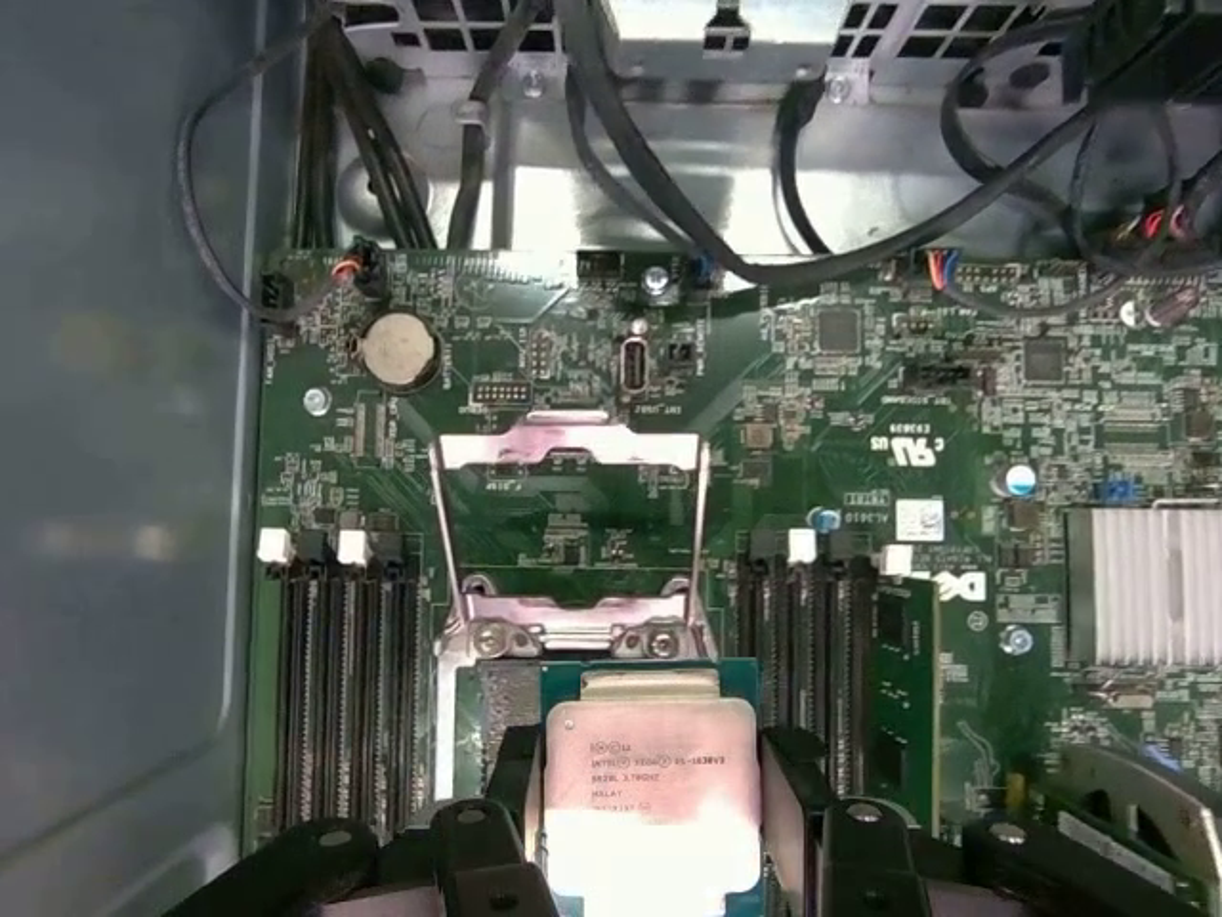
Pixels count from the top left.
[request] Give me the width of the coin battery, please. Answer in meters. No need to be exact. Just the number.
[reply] 0.02
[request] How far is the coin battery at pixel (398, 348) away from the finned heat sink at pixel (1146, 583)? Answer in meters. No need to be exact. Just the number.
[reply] 0.21
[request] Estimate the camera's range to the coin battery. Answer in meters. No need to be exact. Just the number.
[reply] 0.21
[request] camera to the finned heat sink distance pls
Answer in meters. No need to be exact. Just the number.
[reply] 0.20
